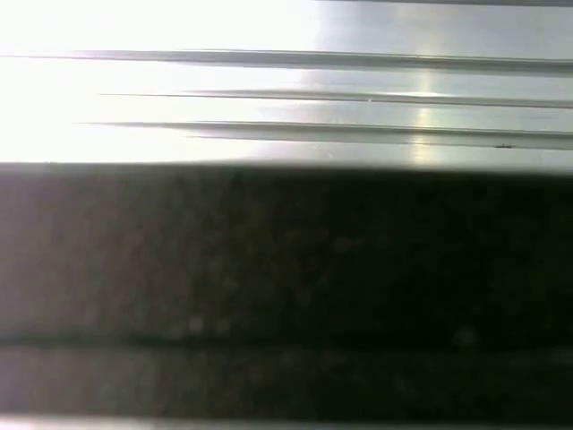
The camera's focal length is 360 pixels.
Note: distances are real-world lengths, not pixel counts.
**Question:** Length of the straight line joining the spot at <167, 120> and the spot at <34, 135>?
**Answer:** 7.5 centimeters

**Question:** Can you tell how far the spot at <146, 30> is from the camera?
**Answer:** 19.2 centimeters

**Question:** Estimate how far from the lens the spot at <14, 61> is.
**Answer:** 19.3 centimeters

